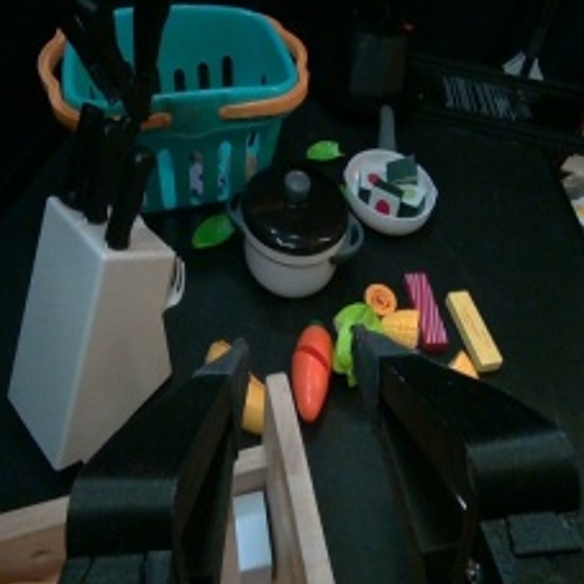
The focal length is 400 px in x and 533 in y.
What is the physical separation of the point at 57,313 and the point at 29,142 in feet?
1.124

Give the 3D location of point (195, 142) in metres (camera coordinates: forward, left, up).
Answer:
(0.423, 0.101, 0.119)

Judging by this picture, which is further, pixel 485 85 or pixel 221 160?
pixel 485 85

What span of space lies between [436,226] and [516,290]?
4.39 inches

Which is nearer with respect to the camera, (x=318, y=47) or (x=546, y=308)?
(x=546, y=308)

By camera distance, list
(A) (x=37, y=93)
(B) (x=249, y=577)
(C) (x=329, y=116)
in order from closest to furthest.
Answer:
(B) (x=249, y=577)
(A) (x=37, y=93)
(C) (x=329, y=116)

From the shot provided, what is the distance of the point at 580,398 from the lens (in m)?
0.402

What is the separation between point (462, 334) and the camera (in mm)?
422

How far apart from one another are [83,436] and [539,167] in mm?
685

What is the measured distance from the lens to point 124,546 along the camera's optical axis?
69mm

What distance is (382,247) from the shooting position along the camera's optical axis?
49.2cm

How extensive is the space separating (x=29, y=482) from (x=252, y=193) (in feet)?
0.885

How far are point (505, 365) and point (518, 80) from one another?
0.638 m

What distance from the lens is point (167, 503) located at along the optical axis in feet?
0.230

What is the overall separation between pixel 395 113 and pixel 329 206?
310 mm

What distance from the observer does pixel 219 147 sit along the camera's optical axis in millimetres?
437

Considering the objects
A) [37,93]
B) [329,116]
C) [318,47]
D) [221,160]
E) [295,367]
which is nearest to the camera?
[295,367]

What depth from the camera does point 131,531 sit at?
69 mm

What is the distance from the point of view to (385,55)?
25.37 inches

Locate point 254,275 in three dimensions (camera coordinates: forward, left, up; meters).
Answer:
(0.426, 0.039, 0.013)

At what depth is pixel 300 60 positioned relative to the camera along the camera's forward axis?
1.519 ft

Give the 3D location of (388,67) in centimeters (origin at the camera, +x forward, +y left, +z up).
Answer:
(65.5, -15.8, 27.7)

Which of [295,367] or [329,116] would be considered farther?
[329,116]
